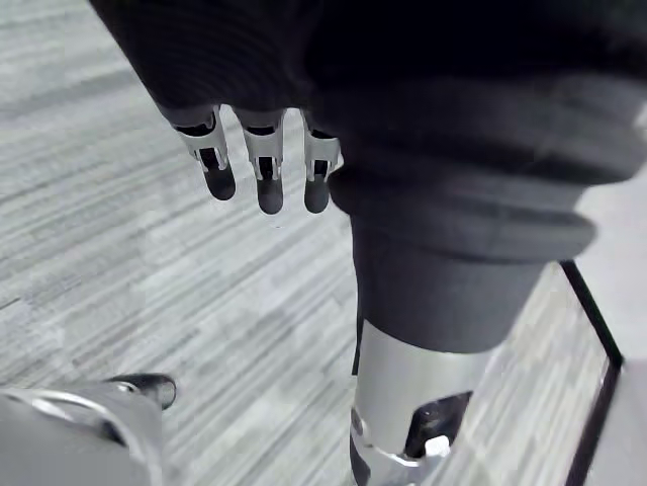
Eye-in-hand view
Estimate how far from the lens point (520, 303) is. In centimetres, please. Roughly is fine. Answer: Its depth is about 11 cm.
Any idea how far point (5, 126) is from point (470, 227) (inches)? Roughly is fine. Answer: It comes to 28 in.
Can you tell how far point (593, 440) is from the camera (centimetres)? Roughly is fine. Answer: The depth is 104 cm.
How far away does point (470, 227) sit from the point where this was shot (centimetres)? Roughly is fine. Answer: Somewhere near 10 cm.
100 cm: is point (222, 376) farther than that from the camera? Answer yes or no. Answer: no
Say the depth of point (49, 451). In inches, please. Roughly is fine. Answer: I'd say 7 in.
